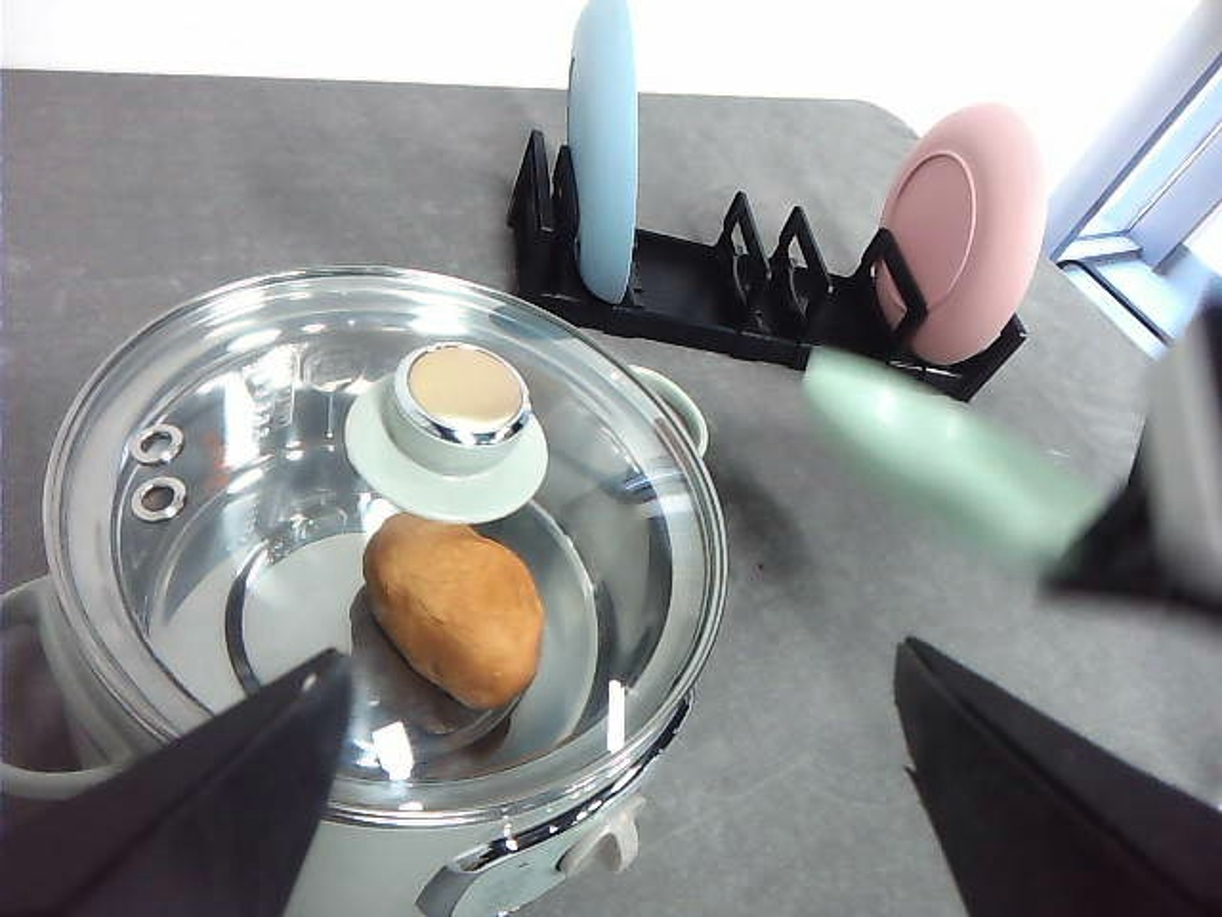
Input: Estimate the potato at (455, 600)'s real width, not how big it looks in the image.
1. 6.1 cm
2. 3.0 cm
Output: 1
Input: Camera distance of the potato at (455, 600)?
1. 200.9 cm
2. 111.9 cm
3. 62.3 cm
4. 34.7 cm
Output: 4
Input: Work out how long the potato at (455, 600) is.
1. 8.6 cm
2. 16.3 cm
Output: 1
